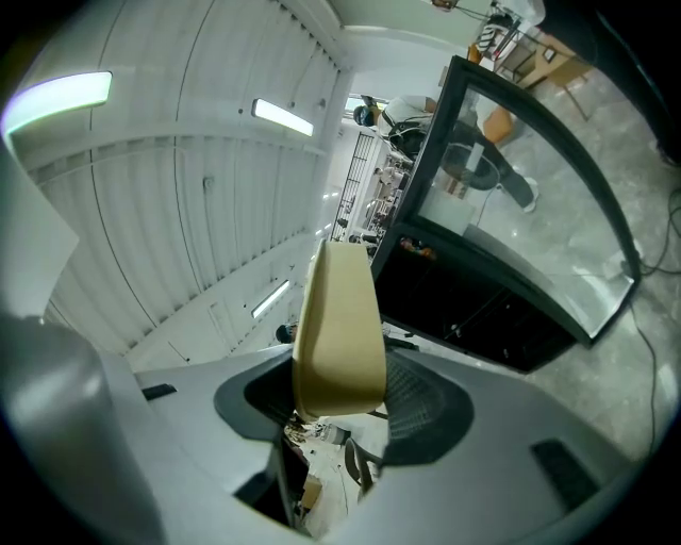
What is the direct line distance between pixel column 213, row 220 and pixel column 445, row 225?
A) 22.9 ft
B) 12.8 ft
C) 7.1 ft
Answer: C) 7.1 ft
Tell me how far into the scene pixel column 202, row 214 sits, measured from the camera.
A) 20.8 ft
B) 4.5 ft
C) 9.7 ft
Answer: B) 4.5 ft
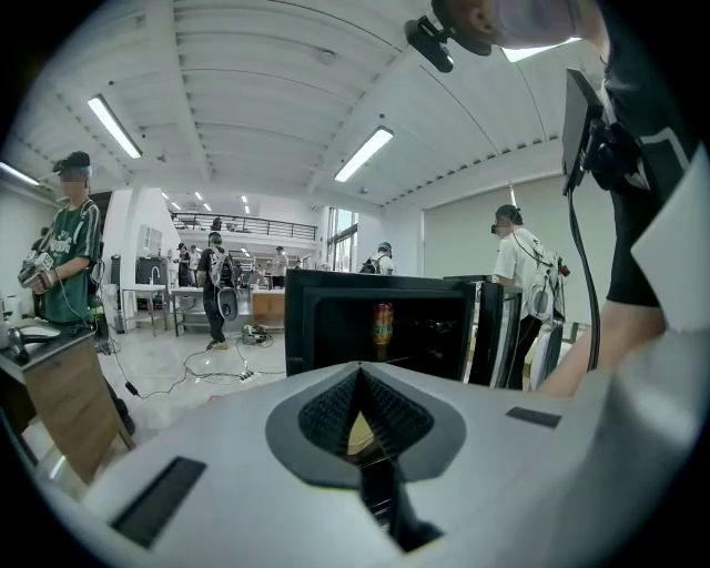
What is the direct line distance between pixel column 257, row 368 and the can near column 383, row 327?
A) 2.8 ft
B) 6.1 ft
C) 1.3 ft
Answer: B) 6.1 ft
Tell me how far into the scene the can near column 383, row 327 sits, measured from the camera.
A) 0.6 ft
B) 2.8 ft
C) 1.3 ft
Answer: C) 1.3 ft
